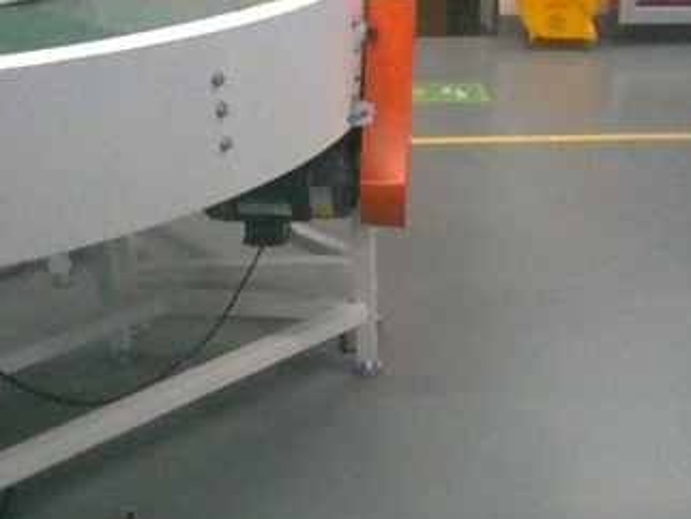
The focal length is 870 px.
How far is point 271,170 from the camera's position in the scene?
4.330 ft

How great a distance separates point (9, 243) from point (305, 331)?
2.562 ft

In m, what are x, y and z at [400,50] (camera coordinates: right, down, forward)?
(0.098, -0.364, 1.551)

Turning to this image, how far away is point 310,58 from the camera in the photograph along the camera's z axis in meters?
1.35

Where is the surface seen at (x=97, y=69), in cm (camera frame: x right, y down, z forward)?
(-28.9, -22.2, 107.8)

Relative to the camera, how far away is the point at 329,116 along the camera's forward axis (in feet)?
4.71

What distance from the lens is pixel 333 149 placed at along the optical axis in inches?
61.72

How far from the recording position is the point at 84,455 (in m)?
1.72

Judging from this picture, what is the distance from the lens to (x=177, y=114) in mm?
1161

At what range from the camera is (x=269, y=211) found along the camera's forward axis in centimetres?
161.0

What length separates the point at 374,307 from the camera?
1877 millimetres

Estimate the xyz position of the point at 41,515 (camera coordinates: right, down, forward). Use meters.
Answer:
(-0.538, 0.460, 1.573)

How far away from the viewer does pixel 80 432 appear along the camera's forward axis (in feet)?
4.93
